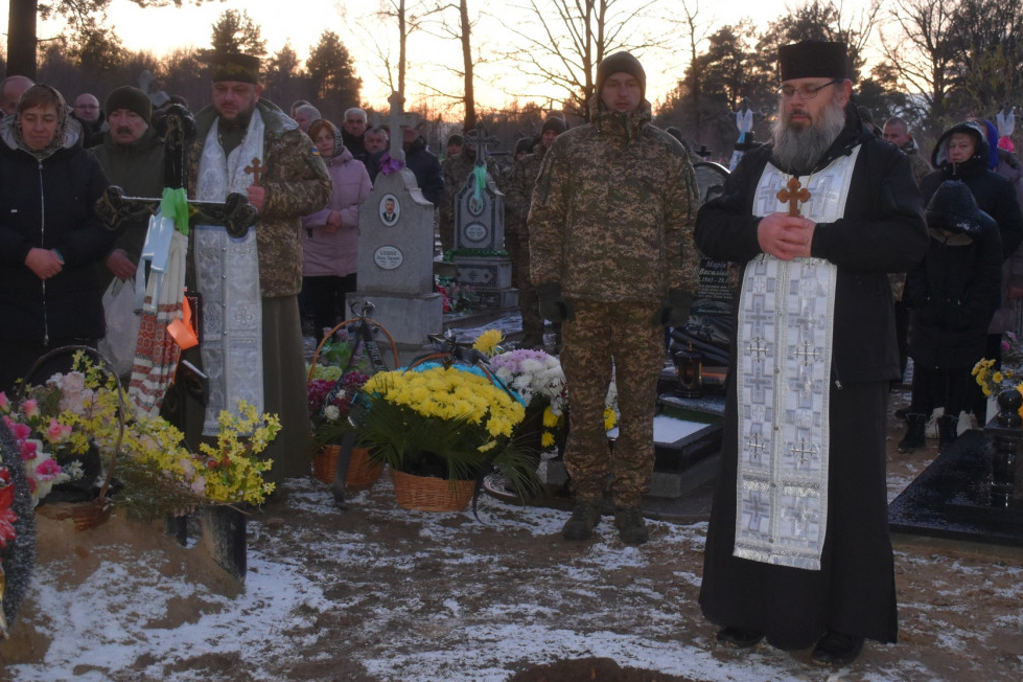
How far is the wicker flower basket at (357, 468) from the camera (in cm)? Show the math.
Endpoints: (313, 458), (382, 470)
Actual span ≈ 40.3 cm
Apparent span = √((382 − 313)² + (470 − 458)²) = 70 px
Focal length ≈ 1120 px
Depth = focal length × actual span / apparent span = 1120 × 40.3 / 70 = 644.8 cm
